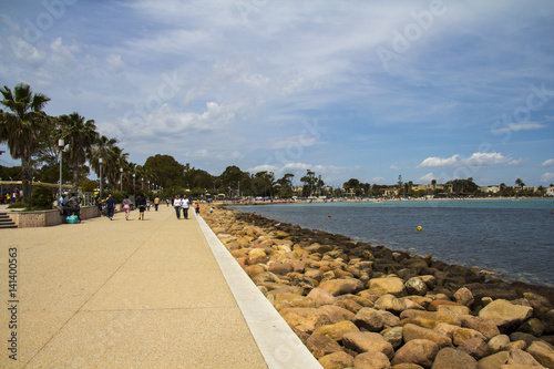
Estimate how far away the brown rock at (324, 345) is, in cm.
430.5
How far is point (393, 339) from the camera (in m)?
5.008
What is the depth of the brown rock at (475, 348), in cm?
466.0
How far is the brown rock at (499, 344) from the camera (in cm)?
483.2
